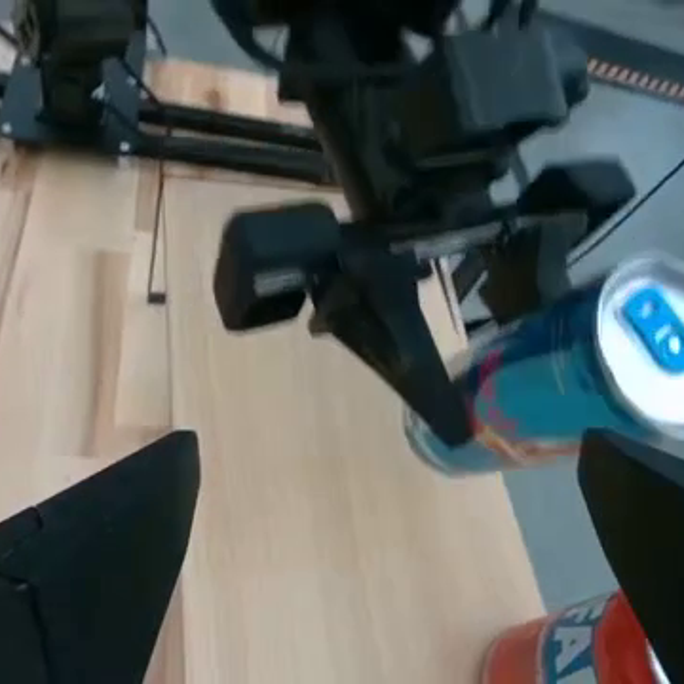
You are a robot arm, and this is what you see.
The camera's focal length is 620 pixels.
If the gripper slid straight sideways into the silver-and-blue can at <629, 361>, which side of the silver-and-blue can at <629, 361>, as the camera sees it, would not take the hit, right or left? -> right
Suppose I mirror this picture across its horizontal axis. Would the silver-and-blue can at <629, 361> then appear on the right or left? -> right
Would the camera flash's light be weaker by the time it reached the silver-and-blue can at <629, 361> than at the red can at <578, 646>? -> no
In the OpenGL convention, where the camera looks down the negative z axis, which object has the more negative z value, the red can at <578, 646> or the silver-and-blue can at <629, 361>? -> the red can
